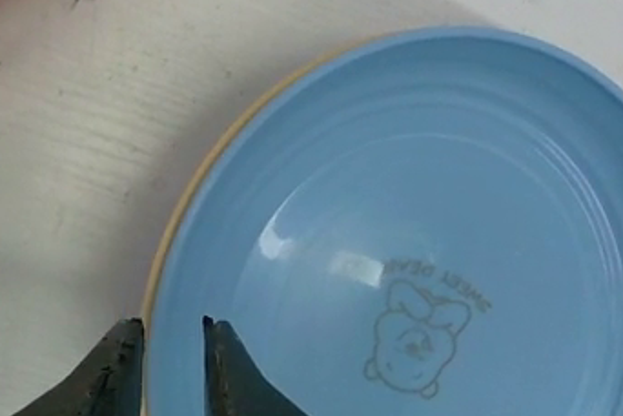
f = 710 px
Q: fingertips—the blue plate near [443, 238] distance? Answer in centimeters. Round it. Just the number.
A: 13
